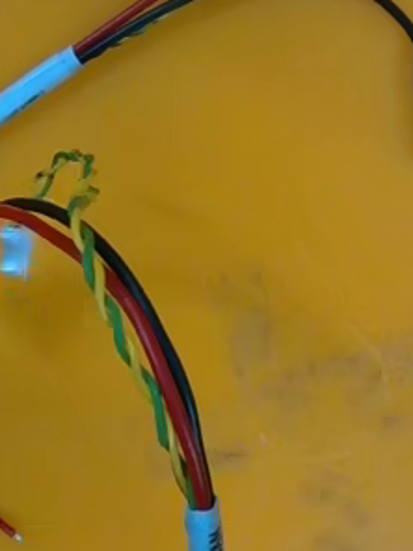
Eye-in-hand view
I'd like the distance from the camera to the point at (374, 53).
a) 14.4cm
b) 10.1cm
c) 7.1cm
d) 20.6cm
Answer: a)
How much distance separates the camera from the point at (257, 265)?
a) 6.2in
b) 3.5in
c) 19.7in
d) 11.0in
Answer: a)
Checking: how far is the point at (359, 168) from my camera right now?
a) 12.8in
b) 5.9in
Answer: b)
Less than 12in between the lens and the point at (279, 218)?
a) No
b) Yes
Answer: b)
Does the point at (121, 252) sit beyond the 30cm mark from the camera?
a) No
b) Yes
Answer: a)
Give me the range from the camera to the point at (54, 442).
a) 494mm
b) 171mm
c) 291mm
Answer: b)
